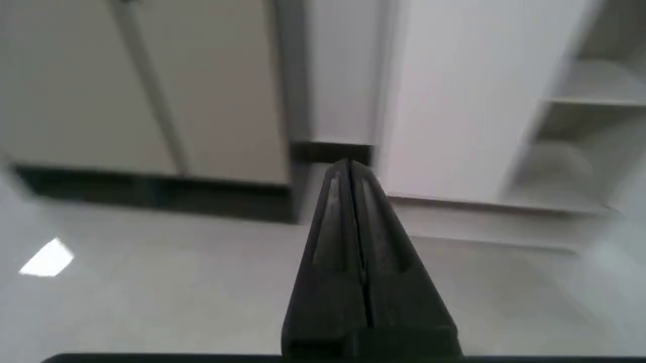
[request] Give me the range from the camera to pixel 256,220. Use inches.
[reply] Somewhere near 24.6 in.
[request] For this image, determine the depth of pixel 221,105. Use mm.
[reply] 453 mm or so.
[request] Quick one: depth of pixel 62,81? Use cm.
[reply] It's about 46.8 cm away.
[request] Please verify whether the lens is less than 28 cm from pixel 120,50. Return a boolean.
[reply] false
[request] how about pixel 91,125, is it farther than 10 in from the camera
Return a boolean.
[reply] true
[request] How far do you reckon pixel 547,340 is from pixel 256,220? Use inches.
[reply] I get 19.7 in.
